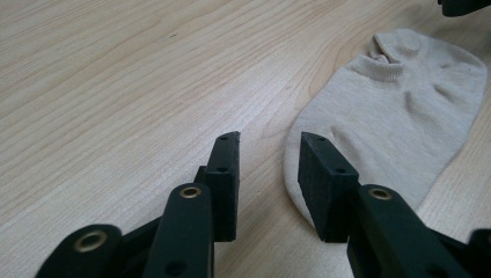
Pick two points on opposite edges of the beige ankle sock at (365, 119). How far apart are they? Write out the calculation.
Actual size ≈ 8.3 cm
Opposite edges: (323, 89), (438, 173)
Size in pixels = sqrt((438 - 323)^2 + (173 - 89)^2) = 142 px
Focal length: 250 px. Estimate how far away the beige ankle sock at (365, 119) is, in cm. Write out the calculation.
Depth = focal length * actual size / size in pixels = 250 * 8.3 / 142 = 14.6 cm
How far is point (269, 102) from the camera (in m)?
0.17
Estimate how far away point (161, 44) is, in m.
0.18
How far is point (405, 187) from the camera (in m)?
0.14
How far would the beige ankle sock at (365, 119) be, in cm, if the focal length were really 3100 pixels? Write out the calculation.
Depth = focal length * actual size / size in pixels = 3100 * 8.3 / 142 = 181.2 cm
